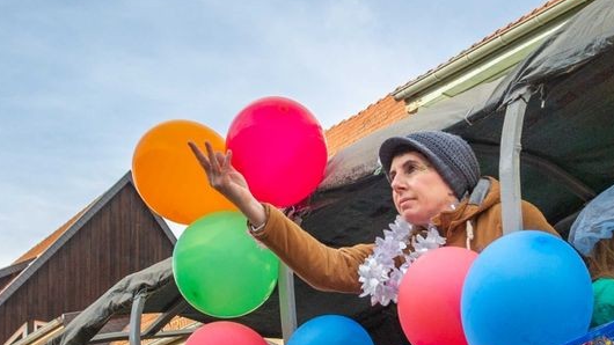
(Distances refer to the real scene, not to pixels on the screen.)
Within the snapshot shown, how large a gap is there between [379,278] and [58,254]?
91.7ft

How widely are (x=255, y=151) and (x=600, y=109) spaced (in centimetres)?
145

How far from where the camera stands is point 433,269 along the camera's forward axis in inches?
156

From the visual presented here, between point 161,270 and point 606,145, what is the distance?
89.5 inches

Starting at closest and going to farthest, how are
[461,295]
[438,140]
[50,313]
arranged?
[461,295] → [438,140] → [50,313]

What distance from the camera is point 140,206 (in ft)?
107

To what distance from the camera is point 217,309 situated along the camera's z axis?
526cm

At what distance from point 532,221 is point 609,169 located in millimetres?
1662

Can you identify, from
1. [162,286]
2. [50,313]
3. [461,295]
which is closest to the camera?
[461,295]

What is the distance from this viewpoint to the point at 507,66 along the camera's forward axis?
1588 centimetres

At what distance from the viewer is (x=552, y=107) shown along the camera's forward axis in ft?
16.7

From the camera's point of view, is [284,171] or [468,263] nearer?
[468,263]

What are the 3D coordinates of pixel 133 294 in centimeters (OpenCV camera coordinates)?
(-87, 62, 646)

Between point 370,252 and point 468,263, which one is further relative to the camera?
point 370,252

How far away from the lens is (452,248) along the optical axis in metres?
4.10

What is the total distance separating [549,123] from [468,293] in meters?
1.80

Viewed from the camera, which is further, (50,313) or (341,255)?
(50,313)

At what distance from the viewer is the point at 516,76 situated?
422cm

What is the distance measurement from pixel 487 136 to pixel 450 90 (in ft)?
39.7

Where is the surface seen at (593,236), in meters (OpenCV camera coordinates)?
(0.97, 0.22, 4.22)

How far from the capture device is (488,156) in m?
5.54

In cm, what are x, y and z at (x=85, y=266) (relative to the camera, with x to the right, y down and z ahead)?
(-551, 234, 3188)

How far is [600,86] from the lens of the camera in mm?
4994
